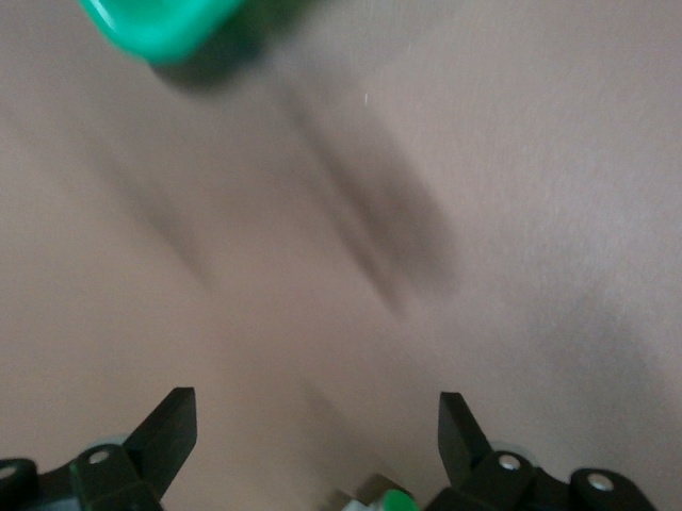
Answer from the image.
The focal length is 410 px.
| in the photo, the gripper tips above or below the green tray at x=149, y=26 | below |
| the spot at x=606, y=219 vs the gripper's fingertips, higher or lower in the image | higher |
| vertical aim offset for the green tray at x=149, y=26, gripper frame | up: 0.148 metres |
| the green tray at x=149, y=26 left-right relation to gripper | left |
